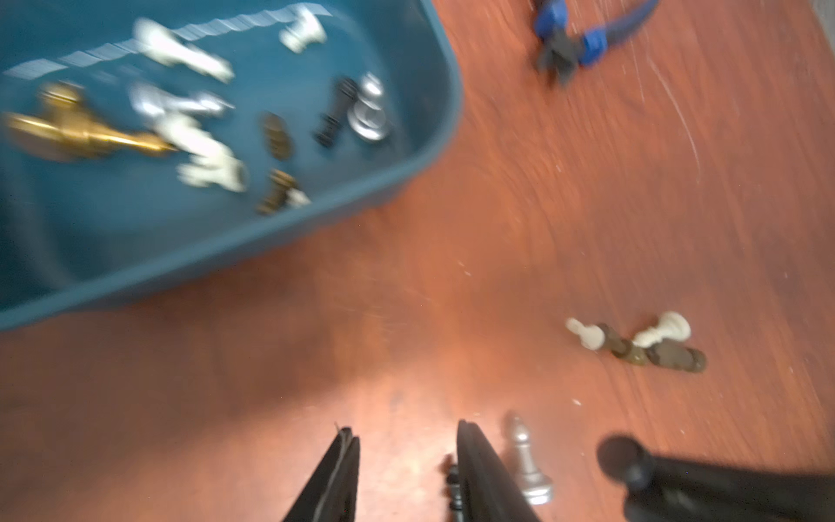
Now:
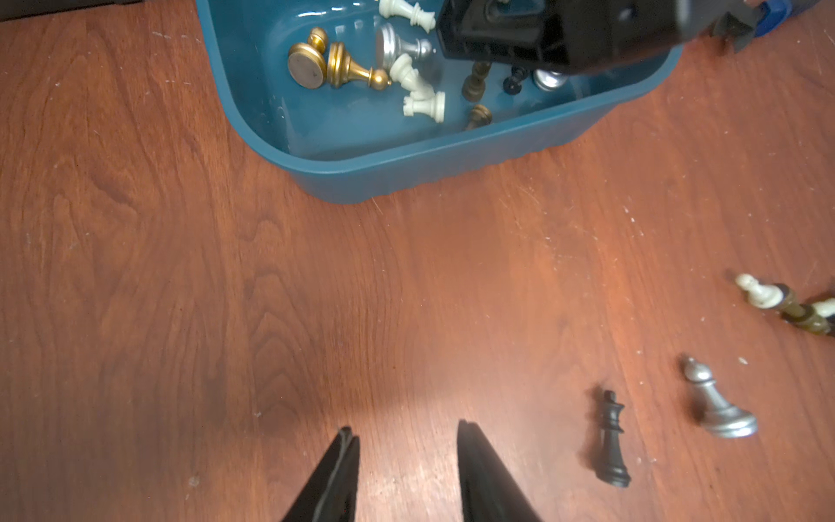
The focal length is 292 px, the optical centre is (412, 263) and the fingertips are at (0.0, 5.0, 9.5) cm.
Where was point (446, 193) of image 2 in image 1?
[254, 272]
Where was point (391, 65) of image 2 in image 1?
[165, 129]
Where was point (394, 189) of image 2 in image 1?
[185, 281]
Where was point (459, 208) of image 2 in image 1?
[269, 286]
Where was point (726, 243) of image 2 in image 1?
[561, 284]
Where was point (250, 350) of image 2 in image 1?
out of view
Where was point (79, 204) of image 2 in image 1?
out of view
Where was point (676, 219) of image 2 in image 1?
[511, 266]
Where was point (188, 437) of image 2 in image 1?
out of view
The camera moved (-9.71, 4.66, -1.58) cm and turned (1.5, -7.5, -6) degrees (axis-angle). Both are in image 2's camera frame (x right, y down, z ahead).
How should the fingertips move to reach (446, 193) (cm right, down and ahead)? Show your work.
Same point in image 1: (254, 272)
Lens distortion: small
Corrected for the turn = (254, 272) rotated by (-1.5, 7.5, 6) degrees = (300, 265)
Disparity in x = 300 − 446 = -146 px
Pixels from centre = 300 − 412 = -112 px
Depth = (focal length × move right − pixels from centre × move ahead) / disparity = (292 × (-9.71) − (-112) × (-1.58)) / (-146) = (-2835.32 − 176.96) / (-146) = -3012.28 / (-146) = 20.6 cm
Right of the camera ≈ 2.4 cm
Down from the camera ≈ -4.7 cm
From the fingertips = (right, down, depth) − fingertips = (2.4, -4.7, 20.6) − (0.0, 5.0, 9.5) = (2.4, -9.7, 11.1) cm
If I closed now, would that point be between the fingertips? no
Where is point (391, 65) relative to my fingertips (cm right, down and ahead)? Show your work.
Same point in image 1: (165, 129)
Lens distortion: small
Corrected for the turn = (165, 129) rotated by (-1.5, 7.5, 6) degrees = (239, 129)
Disparity in x = 239 − 391 = -152 px
Pixels from centre = 239 − 412 = -173 px
Depth = (focal length × move right − pixels from centre × move ahead) / disparity = (292 × (-9.71) − (-173) × (-1.58)) / (-152) = (-2835.32 − 273.34) / (-152) = -3108.66 / (-152) = 20.5 cm
Right of the camera ≈ -1.5 cm
Down from the camera ≈ -13.0 cm
From the fingertips = (right, down, depth) − fingertips = (-1.5, -13.0, 20.5) − (0.0, 5.0, 9.5) = (-1.5, -18.0, 11.0) cm
If I closed now, would that point be between the fingertips? no
